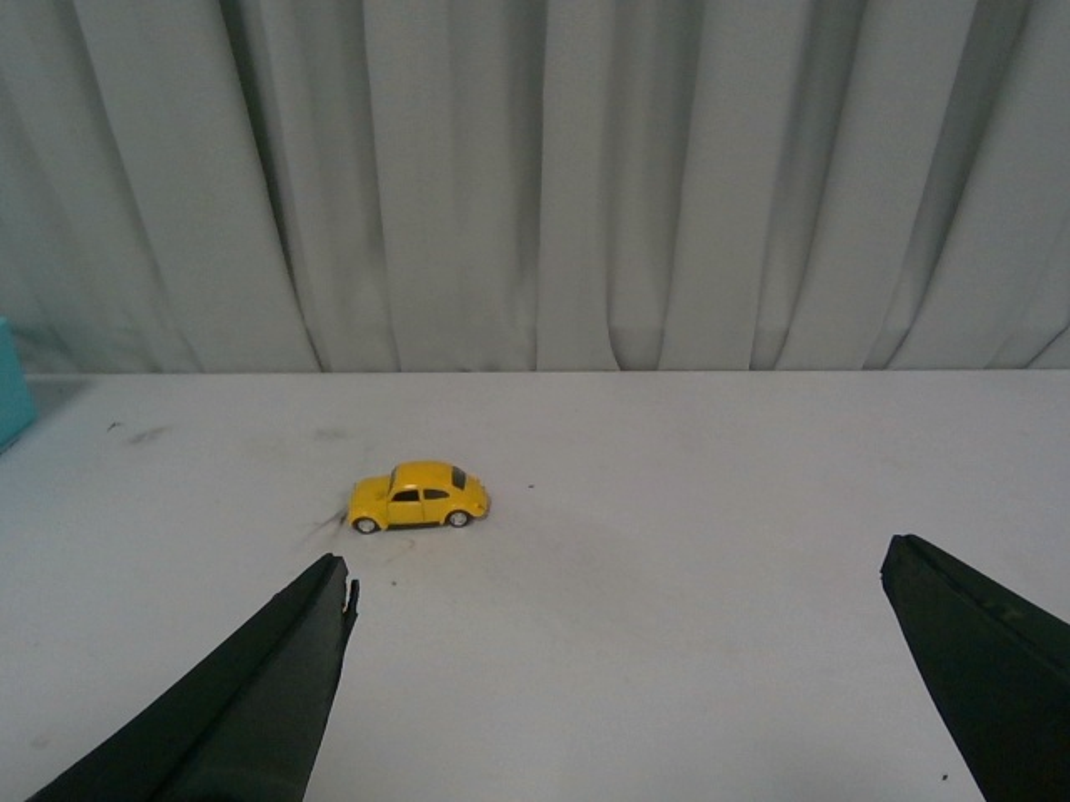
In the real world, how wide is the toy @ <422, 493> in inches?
1.8 inches
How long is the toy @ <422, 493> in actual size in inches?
3.7 inches
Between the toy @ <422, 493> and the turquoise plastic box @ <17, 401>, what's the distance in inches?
15.6 inches
